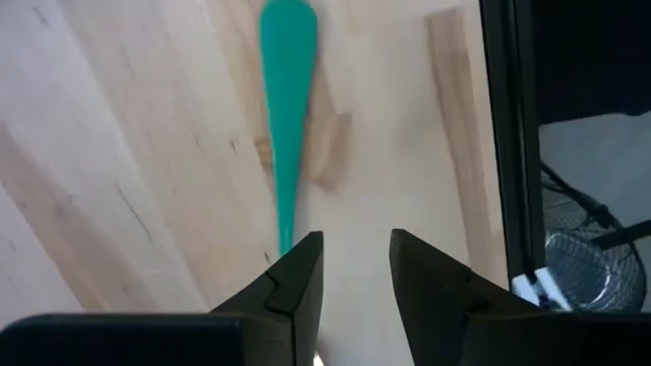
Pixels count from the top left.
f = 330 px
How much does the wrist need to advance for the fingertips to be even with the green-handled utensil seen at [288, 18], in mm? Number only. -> 29
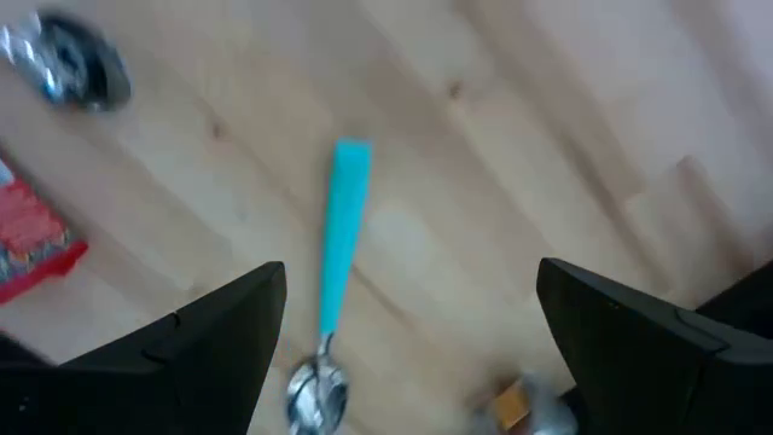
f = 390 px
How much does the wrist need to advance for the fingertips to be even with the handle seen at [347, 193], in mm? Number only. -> 94
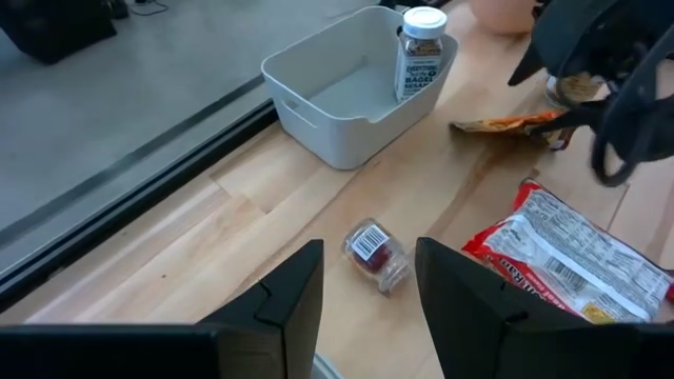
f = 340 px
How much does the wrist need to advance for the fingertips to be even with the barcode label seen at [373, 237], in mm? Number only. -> 155
